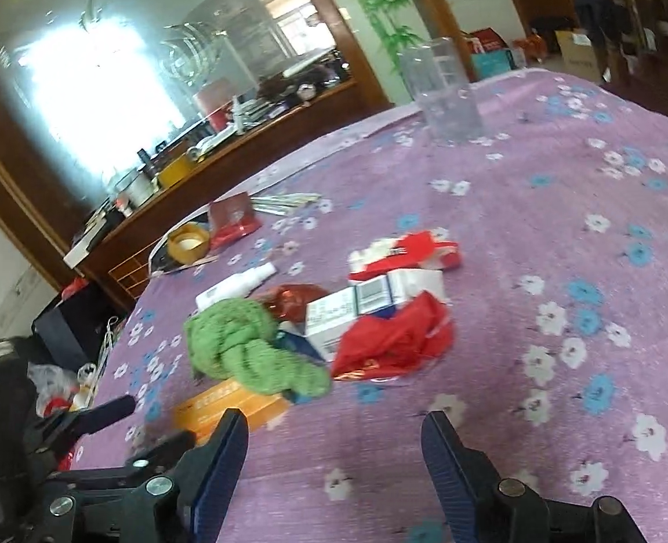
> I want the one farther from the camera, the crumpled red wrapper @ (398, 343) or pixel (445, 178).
pixel (445, 178)
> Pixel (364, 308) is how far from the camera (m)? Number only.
0.243
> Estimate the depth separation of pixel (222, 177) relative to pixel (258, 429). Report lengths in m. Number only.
0.656
